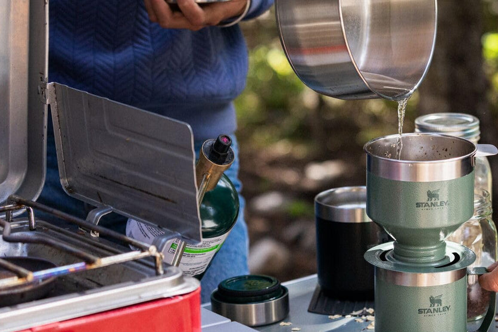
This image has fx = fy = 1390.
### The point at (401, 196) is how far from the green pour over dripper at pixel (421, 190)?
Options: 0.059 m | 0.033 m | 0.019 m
0.019 m

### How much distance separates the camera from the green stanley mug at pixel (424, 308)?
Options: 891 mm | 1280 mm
1280 mm

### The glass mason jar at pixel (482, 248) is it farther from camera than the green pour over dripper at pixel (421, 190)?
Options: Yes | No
Yes

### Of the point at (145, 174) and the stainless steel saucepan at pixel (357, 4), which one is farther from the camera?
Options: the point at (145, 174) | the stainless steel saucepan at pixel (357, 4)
the stainless steel saucepan at pixel (357, 4)

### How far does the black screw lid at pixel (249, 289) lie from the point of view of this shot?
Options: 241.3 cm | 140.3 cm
140.3 cm

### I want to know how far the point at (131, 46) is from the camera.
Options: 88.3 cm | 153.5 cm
153.5 cm

